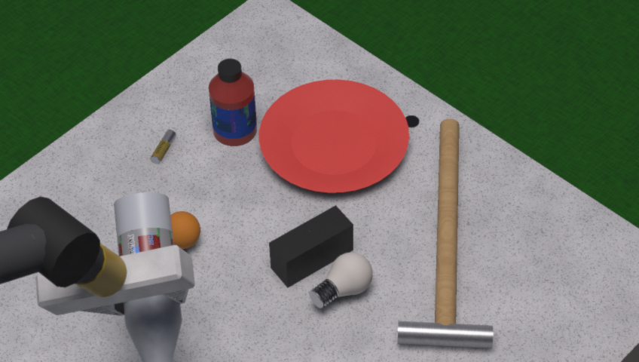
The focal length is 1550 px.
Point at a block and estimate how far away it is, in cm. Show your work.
Location: (311, 246)
Edge pixels: (272, 268), (351, 223)
Apparent span = √((351 - 272)² + (268 - 223)²) = 91 px
Real span ≈ 11.0 cm
Distance from the camera = focal length × real span / apparent span = 1550 × 11.0 / 91 = 187.4 cm
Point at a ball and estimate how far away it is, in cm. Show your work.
Location: (184, 229)
Edge pixels: (184, 211), (188, 247)
Apparent span = √((188 - 184)² + (247 - 211)²) = 36 px
Real span ≈ 4.4 cm
Distance from the camera = focal length × real span / apparent span = 1550 × 4.4 / 36 = 189.4 cm
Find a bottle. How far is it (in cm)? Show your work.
Location: (232, 105)
Edge pixels: (210, 104), (254, 100)
Apparent span = √((254 - 210)² + (104 - 100)²) = 44 px
Real span ≈ 5.6 cm
Distance from the camera = focal length × real span / apparent span = 1550 × 5.6 / 44 = 197.3 cm
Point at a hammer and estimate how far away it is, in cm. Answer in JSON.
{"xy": [446, 262], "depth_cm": 186.4}
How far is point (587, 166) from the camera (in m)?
2.832
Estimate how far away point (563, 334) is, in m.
1.825
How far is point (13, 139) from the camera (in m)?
2.897
